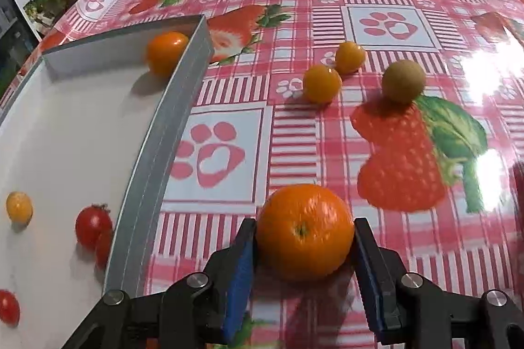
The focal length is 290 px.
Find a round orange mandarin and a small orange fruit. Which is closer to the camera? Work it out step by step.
Round orange mandarin: at (305, 238), depth ≈ 10.1 cm
Small orange fruit: at (166, 52), depth ≈ 17.3 cm
Compare the depths: 10.1 < 17.3
Closer: round orange mandarin
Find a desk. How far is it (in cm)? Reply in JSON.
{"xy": [395, 30], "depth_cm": 21.4}
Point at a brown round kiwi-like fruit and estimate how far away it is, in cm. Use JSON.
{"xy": [403, 81], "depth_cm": 15.6}
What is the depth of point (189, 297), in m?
0.067
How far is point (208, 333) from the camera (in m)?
0.061
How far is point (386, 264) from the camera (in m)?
0.085
